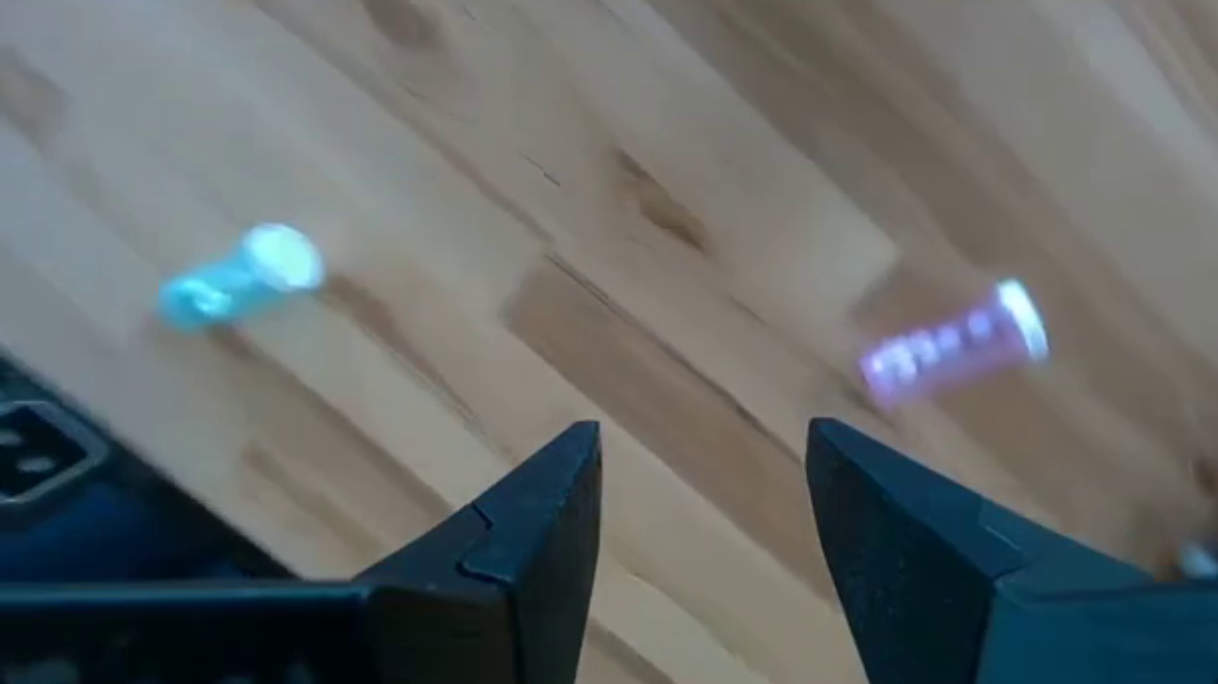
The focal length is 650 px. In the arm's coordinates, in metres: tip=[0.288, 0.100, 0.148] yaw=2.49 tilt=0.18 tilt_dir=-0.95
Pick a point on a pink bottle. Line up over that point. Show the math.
Pink bottle: at (924, 362)
Where the gripper would land: (748, 261)
Offset right in the picture ≈ 0.071 m
Offset up in the picture ≈ -0.037 m
Picture right, in the arm's axes = (cos(yaw), sin(yaw)) = (cos(2.49), sin(2.49)) = (-0.795, 0.606)
Picture up, in the arm's axes = (-sin(yaw), cos(yaw)) = (-0.606, -0.795)
Move = offset right * picture right + offset up * picture up = 0.071 * (-0.795, 0.606) + (-0.037) * (-0.606, -0.795) = (-0.034, 0.072) m
Target = tip + move = (0.288, 0.100) + (-0.034, 0.072) = (0.254, 0.172) m
Distance to move = sqrt((-0.034)^2 + 0.072^2) = 0.080 m
Already lined up (within 0.02 m)? 0.080 >= 0.02, so no
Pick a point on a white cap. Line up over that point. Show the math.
White cap: at (285, 261)
Where the gripper would land: (748, 261)
Offset right in the picture ≈ -0.189 m
Offset up in the picture ≈ -0.003 m
Picture right, in the arm's axes = (cos(yaw), sin(yaw)) = (cos(2.49), sin(2.49)) = (-0.795, 0.606)
Picture up, in the arm's axes = (-sin(yaw), cos(yaw)) = (-0.606, -0.795)
Move = offset right * picture right + offset up * picture up = -0.189 * (-0.795, 0.606) + (-0.003) * (-0.606, -0.795) = (0.152, -0.112) m
Target = tip + move = (0.288, 0.100) + (0.152, -0.112) = (0.440, -0.012) m
Distance to move = sqrt(0.152^2 + (-0.112)^2) = 0.189 m
Already lined up (within 0.02 m)? 0.189 >= 0.02, so no
